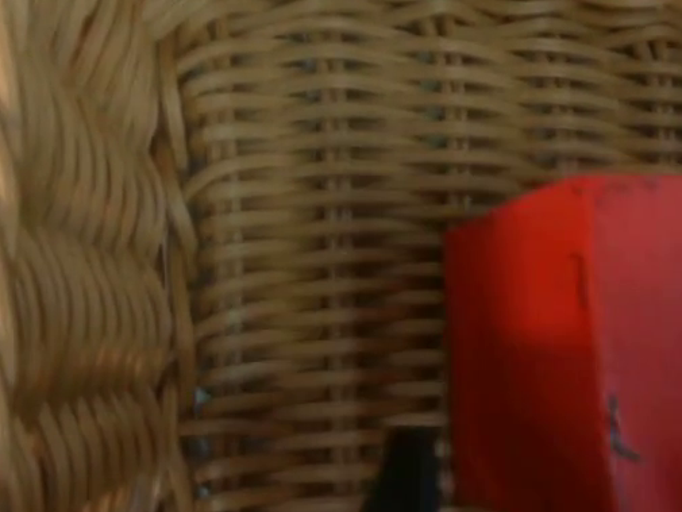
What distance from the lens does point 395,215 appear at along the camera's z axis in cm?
15.5

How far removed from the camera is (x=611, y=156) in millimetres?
167

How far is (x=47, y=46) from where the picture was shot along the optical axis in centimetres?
10.0

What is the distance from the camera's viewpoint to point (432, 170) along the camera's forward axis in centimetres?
15.8

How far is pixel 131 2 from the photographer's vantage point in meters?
0.129

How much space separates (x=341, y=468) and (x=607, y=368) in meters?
0.058

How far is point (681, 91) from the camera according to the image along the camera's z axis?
0.172 meters

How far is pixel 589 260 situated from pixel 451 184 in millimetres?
54

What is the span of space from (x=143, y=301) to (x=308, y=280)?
3.1 centimetres

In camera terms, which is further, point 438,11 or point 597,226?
point 438,11

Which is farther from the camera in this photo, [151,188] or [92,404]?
[151,188]

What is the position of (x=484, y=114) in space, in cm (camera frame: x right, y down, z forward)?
(2.8, -2.8, 16.3)

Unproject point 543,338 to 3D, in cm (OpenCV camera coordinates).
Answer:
(2.9, 1.2, 11.8)

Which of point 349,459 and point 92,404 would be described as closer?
point 92,404

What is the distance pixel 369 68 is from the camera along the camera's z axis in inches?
6.20

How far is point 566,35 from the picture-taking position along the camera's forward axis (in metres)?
0.168

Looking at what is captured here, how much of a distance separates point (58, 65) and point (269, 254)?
0.181ft
